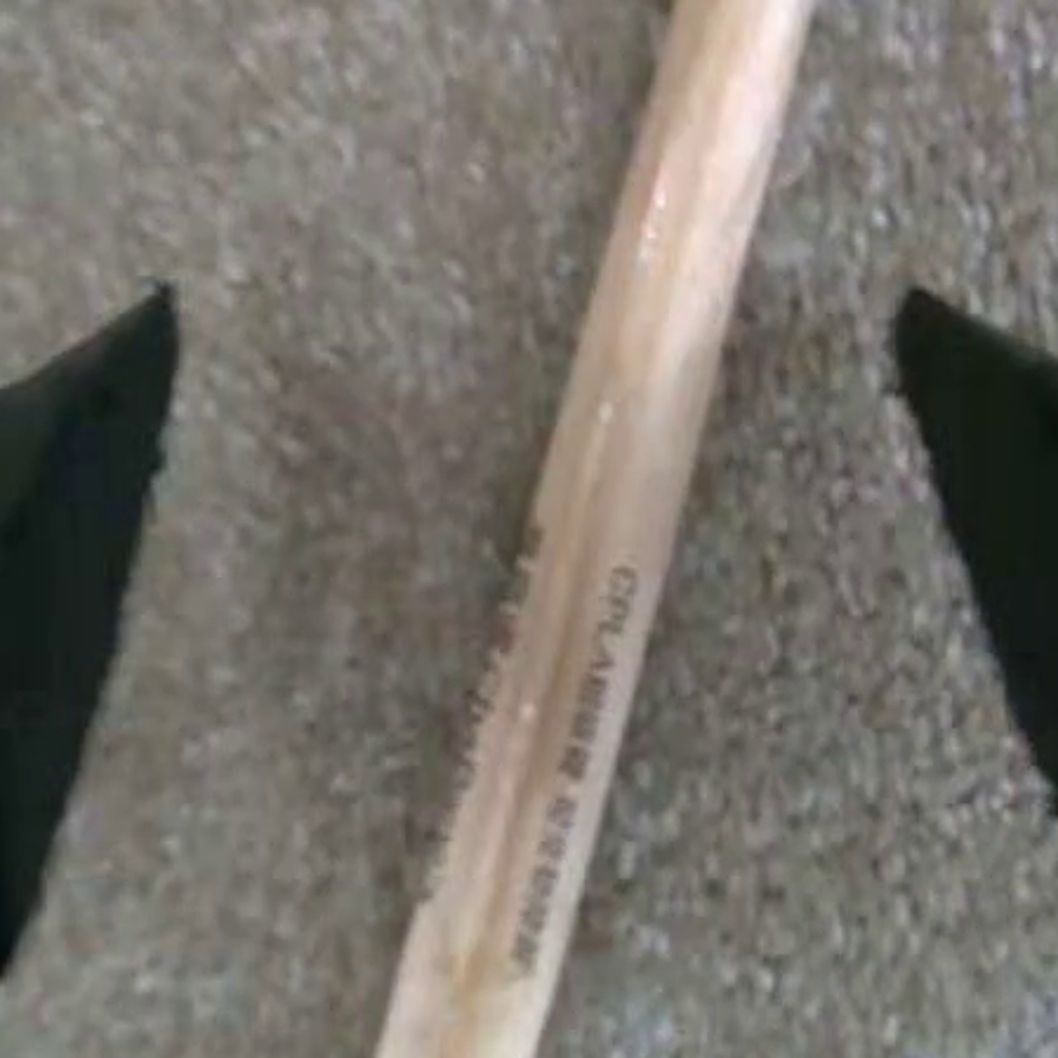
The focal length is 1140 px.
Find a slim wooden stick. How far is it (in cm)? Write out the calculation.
Pixel: (691, 229)
Endpoints: (589, 301), (725, 340)
Size in the image = sqrt((725 - 589)^2 + (340 - 301)^2) = 141 px
True size ≈ 1.5 cm
Distance from the camera = focal length * true size / size in the image = 1140 * 1.5 / 141 = 12.1 cm
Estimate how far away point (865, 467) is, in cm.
12.9
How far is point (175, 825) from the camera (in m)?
0.139
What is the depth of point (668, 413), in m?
0.125
